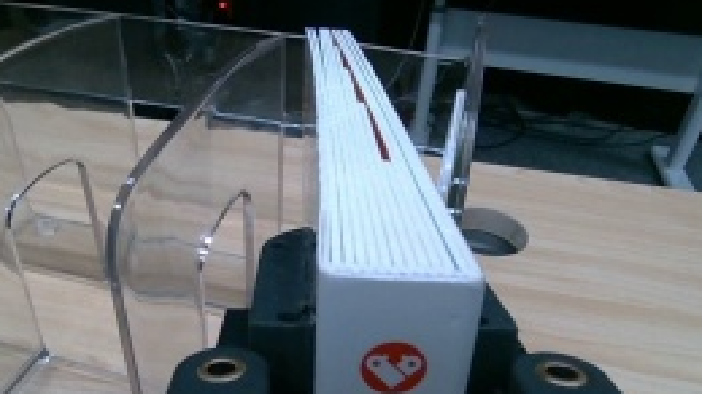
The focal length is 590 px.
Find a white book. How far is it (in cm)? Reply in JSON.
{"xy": [400, 295], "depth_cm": 6.7}
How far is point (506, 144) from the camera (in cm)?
165.4
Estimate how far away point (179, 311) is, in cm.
19.3
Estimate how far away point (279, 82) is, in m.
0.245
